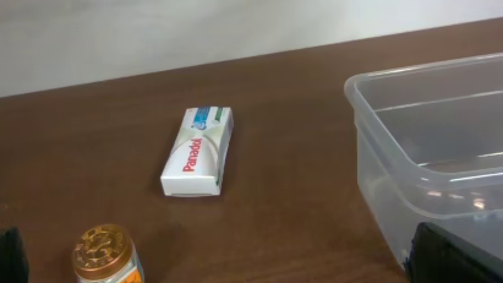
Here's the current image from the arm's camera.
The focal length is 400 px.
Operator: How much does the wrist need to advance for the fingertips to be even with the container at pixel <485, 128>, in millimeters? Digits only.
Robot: 227
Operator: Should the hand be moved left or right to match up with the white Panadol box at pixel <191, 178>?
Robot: left
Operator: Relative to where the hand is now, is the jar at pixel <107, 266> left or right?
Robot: left
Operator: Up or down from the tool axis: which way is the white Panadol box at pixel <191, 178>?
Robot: down
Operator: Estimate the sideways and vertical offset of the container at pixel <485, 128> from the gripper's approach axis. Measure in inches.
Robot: 9.0 to the right, then 3.7 down
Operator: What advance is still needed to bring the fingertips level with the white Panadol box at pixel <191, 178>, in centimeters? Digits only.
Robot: 21.6
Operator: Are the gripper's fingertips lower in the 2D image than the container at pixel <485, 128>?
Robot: yes
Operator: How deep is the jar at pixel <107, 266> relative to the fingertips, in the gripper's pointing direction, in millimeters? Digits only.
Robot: 107
